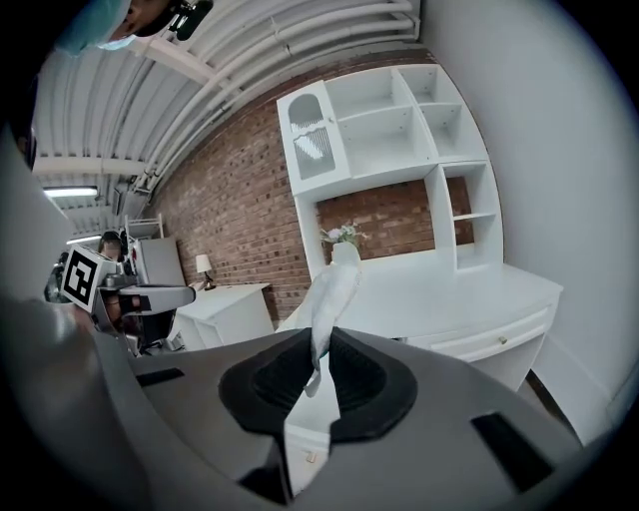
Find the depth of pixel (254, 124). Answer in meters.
1.076 m
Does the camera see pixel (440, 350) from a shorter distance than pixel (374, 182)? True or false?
true
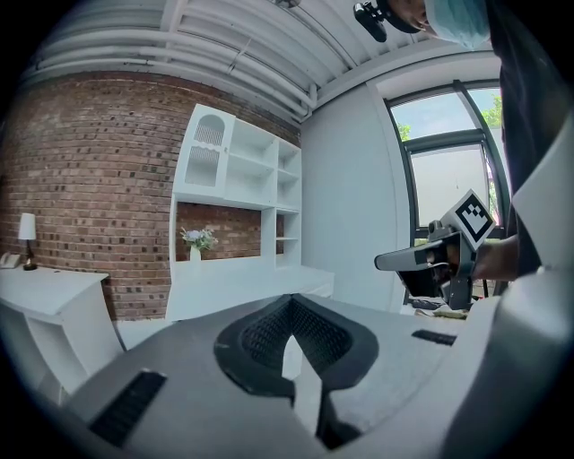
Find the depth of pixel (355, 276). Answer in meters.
1.135 m
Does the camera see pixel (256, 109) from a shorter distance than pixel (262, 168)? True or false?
false
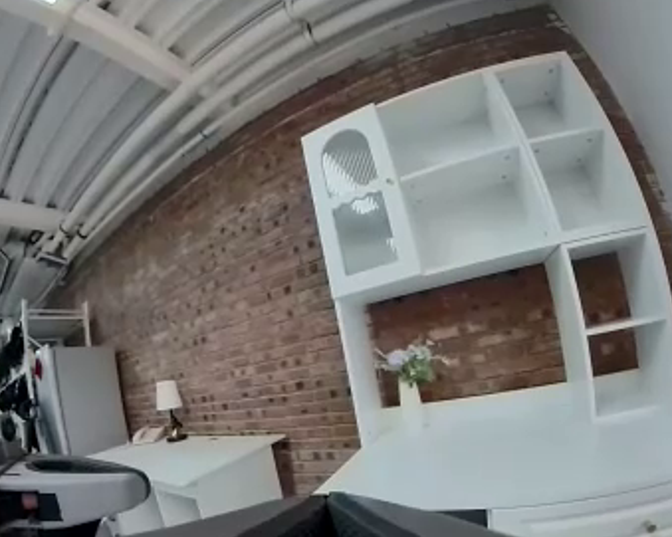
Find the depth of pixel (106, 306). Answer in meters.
2.342 m
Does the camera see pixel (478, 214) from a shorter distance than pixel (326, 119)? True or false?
true
